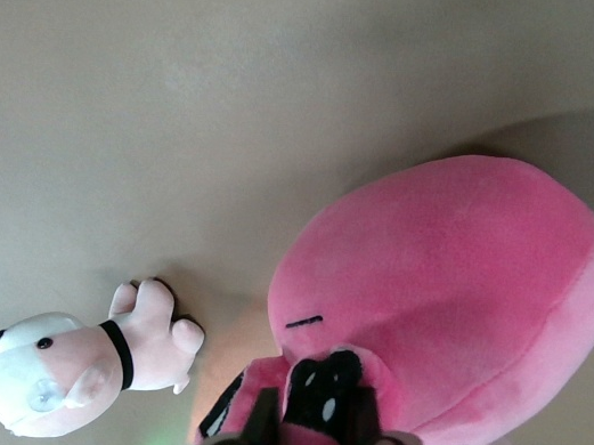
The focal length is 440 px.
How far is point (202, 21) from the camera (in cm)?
28.9
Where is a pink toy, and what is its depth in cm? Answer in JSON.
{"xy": [452, 288], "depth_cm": 18.5}
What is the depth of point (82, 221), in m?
0.477
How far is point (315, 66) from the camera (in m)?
0.274
